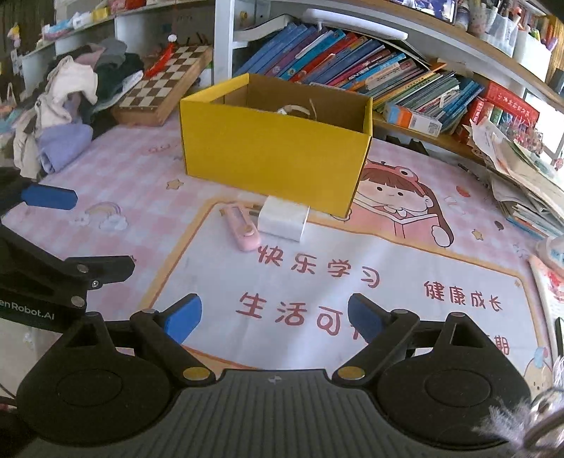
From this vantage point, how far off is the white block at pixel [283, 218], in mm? 285
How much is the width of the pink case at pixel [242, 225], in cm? 2.7
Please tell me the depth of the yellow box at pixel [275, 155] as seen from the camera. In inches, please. 12.0
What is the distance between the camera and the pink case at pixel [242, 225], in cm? 28.6
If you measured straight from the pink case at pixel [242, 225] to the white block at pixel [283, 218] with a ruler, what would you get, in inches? 1.8
